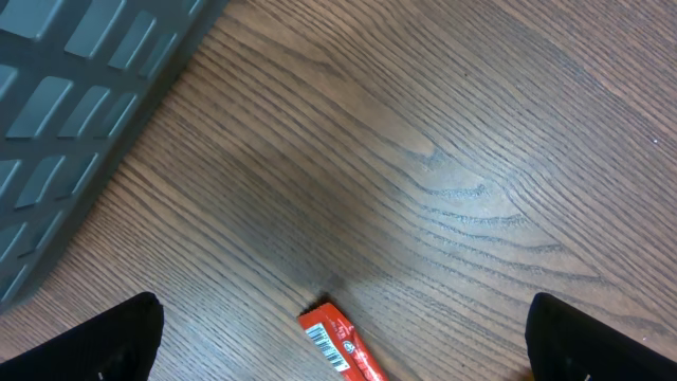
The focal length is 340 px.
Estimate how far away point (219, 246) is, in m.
0.226
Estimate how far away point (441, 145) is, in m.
0.215
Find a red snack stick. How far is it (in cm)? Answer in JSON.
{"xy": [339, 344], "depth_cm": 22.2}
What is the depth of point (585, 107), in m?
0.210
